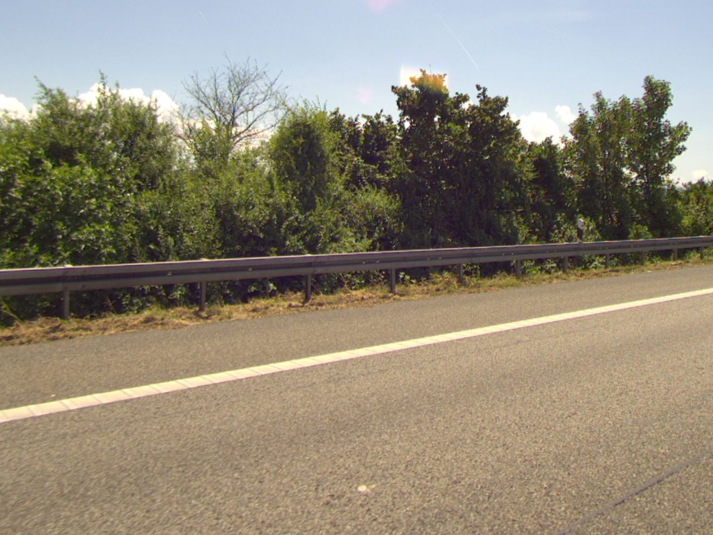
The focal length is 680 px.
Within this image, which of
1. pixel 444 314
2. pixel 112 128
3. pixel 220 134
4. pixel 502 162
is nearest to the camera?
pixel 444 314

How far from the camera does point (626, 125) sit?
80.2ft

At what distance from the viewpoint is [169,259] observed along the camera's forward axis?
1160 cm

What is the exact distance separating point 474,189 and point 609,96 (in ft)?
26.7

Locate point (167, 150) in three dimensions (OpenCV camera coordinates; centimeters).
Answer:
(-371, -221, 1313)

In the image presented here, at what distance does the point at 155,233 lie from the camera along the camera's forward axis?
12285 mm

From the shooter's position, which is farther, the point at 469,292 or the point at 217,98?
the point at 217,98

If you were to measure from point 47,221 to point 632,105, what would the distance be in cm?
2040

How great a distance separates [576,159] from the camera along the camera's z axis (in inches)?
989

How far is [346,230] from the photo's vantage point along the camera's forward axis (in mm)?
15362

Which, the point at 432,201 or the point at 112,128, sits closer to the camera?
the point at 112,128

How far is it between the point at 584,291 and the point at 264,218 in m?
6.20

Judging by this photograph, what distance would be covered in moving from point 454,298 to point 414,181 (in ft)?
22.4

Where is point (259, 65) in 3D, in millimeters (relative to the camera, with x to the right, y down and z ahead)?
(-2281, -4565, 15614)

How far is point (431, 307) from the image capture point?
411 inches

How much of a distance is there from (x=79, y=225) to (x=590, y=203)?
17629 mm

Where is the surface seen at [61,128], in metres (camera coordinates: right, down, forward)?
(-5.24, -2.37, 11.85)

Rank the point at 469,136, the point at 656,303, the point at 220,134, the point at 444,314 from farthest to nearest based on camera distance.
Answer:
the point at 469,136 > the point at 220,134 > the point at 656,303 > the point at 444,314

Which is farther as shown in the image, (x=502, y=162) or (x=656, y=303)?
(x=502, y=162)

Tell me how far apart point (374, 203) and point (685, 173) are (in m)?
17.5

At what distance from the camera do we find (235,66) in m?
15.7

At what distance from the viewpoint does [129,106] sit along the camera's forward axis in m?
12.8

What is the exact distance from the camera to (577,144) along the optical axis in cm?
2359
